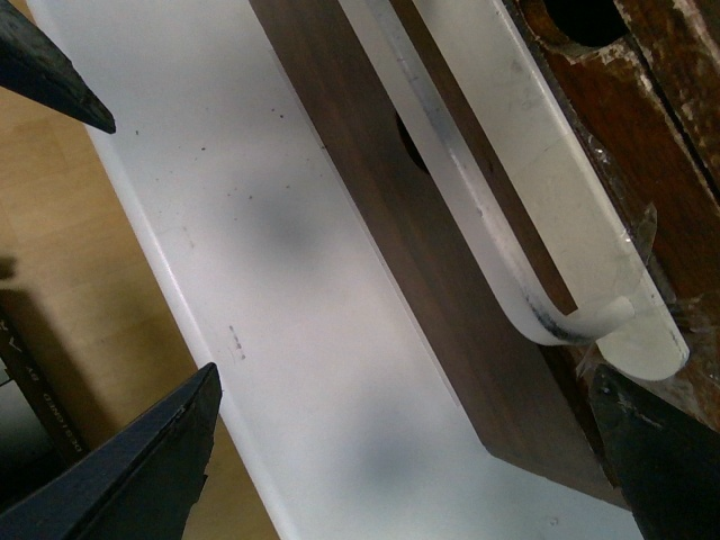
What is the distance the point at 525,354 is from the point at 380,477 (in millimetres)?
130

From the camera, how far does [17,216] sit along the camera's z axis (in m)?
0.908

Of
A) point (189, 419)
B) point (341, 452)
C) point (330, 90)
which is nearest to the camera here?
point (189, 419)

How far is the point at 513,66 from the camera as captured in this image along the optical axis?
125mm

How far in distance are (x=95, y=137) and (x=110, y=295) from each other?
77.0 centimetres

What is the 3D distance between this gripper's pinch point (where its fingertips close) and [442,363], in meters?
0.186

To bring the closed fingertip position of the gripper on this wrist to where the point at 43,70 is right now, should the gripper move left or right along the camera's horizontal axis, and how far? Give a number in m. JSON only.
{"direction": "left", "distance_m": 0.095}

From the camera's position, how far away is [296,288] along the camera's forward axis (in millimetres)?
271

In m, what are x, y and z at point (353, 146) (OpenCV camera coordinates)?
(-0.004, -0.070, 0.245)

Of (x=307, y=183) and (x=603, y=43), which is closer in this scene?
(x=603, y=43)

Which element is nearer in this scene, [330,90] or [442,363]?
[330,90]

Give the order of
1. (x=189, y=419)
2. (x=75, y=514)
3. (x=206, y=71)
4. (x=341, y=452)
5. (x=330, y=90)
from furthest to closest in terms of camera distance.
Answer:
1. (x=206, y=71)
2. (x=341, y=452)
3. (x=330, y=90)
4. (x=189, y=419)
5. (x=75, y=514)

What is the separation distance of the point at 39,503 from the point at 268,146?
0.822 ft

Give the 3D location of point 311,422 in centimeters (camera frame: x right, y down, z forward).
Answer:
(-2.9, 8.5, 25.9)

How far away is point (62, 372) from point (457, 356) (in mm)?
909

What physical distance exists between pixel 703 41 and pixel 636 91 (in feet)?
0.054

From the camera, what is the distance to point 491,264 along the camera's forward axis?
126 millimetres

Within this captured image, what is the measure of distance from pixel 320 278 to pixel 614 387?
200 mm

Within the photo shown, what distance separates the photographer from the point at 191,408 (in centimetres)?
8.3

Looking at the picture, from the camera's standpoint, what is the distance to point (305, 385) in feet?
0.860

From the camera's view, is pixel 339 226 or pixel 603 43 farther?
pixel 339 226

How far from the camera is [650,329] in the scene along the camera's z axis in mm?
126

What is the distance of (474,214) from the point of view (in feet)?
0.405

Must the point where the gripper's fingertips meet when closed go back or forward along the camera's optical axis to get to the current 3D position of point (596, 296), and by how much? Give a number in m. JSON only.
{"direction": "forward", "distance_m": 0.030}

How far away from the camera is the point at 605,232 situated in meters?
0.124

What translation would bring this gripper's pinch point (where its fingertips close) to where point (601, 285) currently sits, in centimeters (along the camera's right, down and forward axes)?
(6.2, -2.0, 2.9)

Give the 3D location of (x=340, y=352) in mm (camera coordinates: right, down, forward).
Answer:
(-12, 47, 270)
